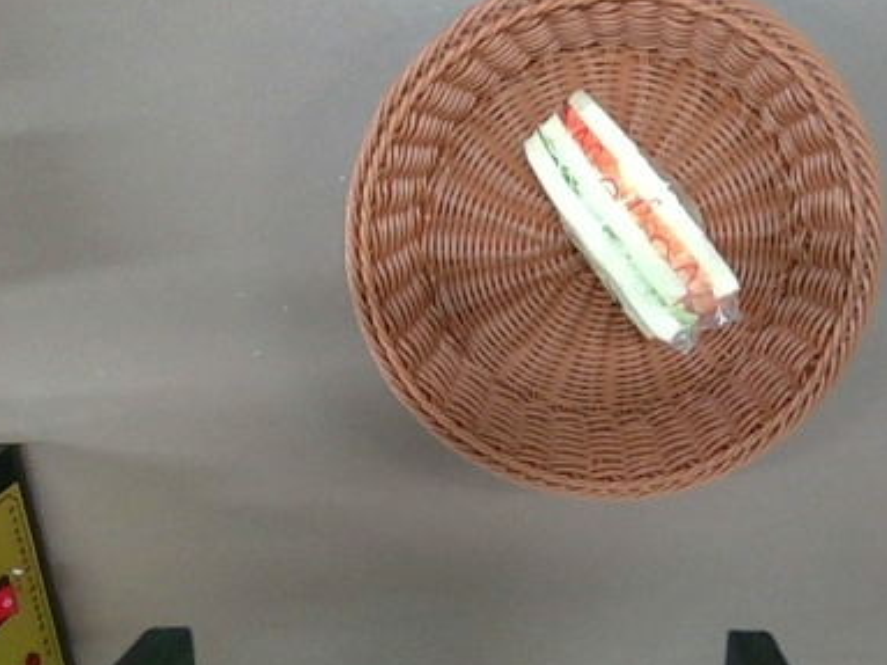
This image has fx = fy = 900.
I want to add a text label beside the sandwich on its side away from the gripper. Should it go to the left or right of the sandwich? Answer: right
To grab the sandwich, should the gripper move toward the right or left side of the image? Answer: right
